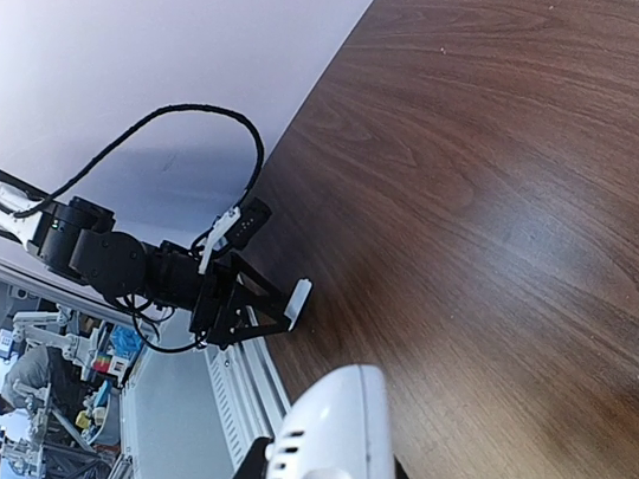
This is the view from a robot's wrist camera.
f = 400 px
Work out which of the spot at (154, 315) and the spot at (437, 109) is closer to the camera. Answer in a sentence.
The spot at (437, 109) is the nearer one.
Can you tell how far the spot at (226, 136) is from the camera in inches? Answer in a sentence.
I'd say 27.5 in.
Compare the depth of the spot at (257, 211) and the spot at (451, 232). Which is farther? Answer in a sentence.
The spot at (257, 211) is the more distant one.
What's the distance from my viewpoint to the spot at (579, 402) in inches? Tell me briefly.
Estimated at 7.5 in.
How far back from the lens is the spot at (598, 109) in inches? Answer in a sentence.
That's 9.6 in.
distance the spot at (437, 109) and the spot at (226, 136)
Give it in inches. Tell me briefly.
Around 16.7 in, point to point.
